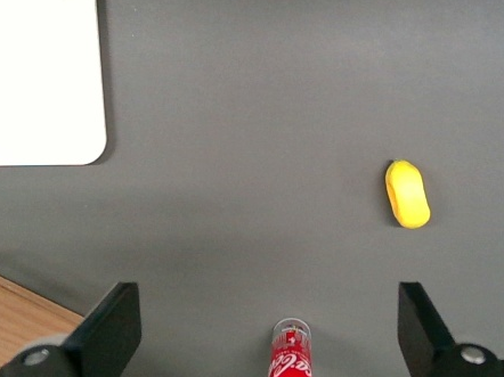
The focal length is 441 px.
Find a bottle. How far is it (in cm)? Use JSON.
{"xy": [288, 376], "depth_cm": 48.9}
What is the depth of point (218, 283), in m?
0.596
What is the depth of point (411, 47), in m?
0.556
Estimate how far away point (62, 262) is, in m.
0.591
